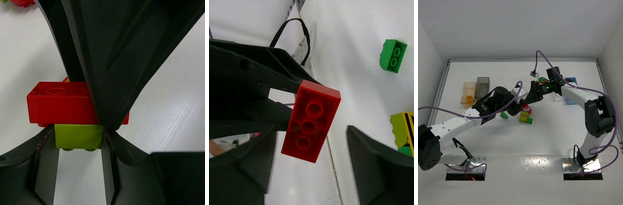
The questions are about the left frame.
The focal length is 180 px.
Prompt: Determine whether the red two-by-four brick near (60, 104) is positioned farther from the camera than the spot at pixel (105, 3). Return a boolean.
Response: True

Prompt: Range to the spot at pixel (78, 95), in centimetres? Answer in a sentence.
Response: Relative to the camera, the spot at pixel (78, 95) sits at a depth of 11.2 centimetres.

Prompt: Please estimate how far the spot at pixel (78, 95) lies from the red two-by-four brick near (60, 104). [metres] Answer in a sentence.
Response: The red two-by-four brick near (60, 104) lies at a distance from the spot at pixel (78, 95) of about 0.012 metres.

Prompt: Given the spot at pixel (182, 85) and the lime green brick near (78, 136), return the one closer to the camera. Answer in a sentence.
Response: Between the spot at pixel (182, 85) and the lime green brick near (78, 136), the lens is nearest to the lime green brick near (78, 136).

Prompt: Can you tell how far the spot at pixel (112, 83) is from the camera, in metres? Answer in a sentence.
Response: Relative to the camera, the spot at pixel (112, 83) sits at a depth of 0.091 metres.

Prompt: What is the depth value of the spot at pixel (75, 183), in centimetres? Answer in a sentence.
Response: In this image, the depth of the spot at pixel (75, 183) is roughly 29.3 centimetres.

